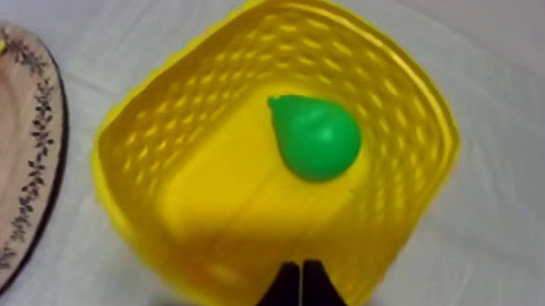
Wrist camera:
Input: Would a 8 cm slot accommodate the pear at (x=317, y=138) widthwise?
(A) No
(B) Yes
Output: B
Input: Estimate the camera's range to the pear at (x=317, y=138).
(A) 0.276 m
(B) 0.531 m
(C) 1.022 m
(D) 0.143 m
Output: A
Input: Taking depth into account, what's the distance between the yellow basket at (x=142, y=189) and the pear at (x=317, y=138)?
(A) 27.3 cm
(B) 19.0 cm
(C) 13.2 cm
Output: C
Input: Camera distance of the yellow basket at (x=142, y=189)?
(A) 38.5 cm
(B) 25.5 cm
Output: B
